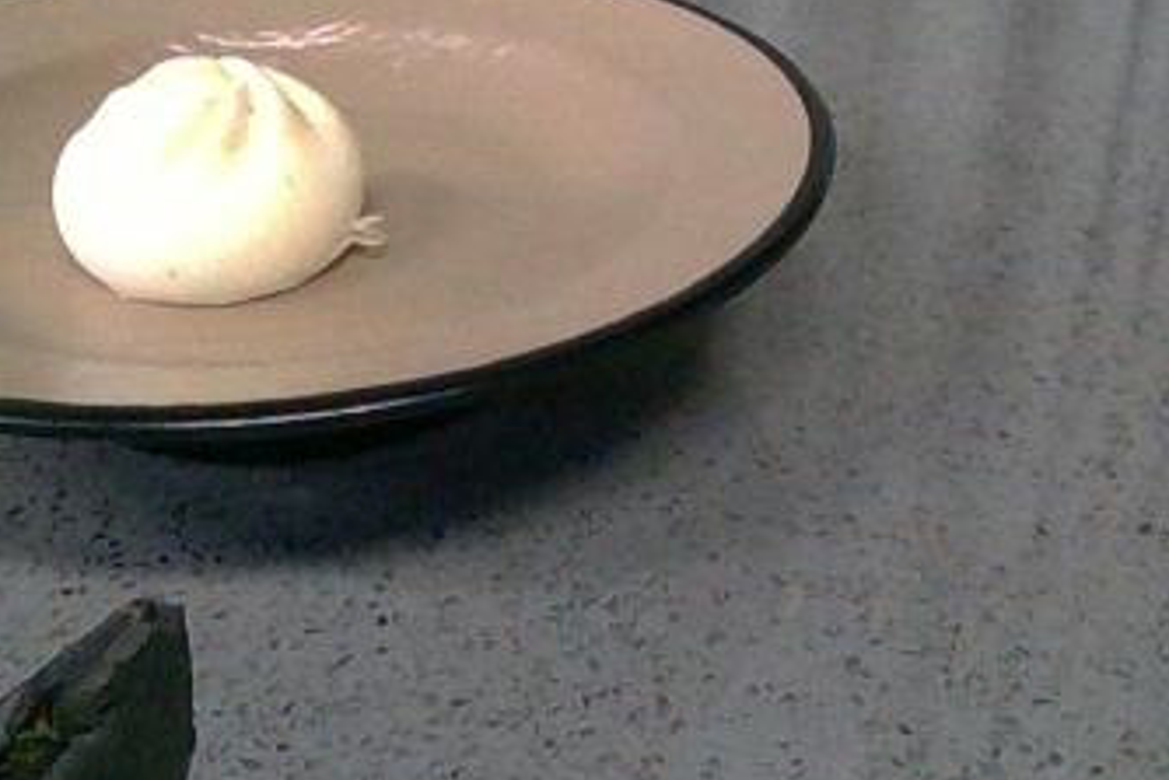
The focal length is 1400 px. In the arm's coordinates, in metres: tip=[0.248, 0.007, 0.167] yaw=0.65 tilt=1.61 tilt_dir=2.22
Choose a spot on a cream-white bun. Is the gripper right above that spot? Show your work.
Cream-white bun: at (215, 176)
Going straight down, the gripper lands: below the image
Error right in the image ≈ -0.080 m
Error up in the image ≈ 0.155 m
Image right, in the arm's axes = (cos(yaw), sin(yaw)) = (cos(0.65), sin(0.65)) = (0.796, 0.605)
Image up, in the arm's axes = (-sin(yaw), cos(yaw)) = (-0.605, 0.796)
Move = error right × image right + error up × image up = -0.080 × (0.796, 0.605) + 0.155 × (-0.605, 0.796) = (-0.157, 0.075) m
Goal = tip + move = (0.248, 0.007) + (-0.157, 0.075) = (0.091, 0.082) m
Length of the move = √((-0.157)² + 0.075²) = 0.174 m
Lined up (within 0.02 m)? 0.174 ≥ 0.02, so no
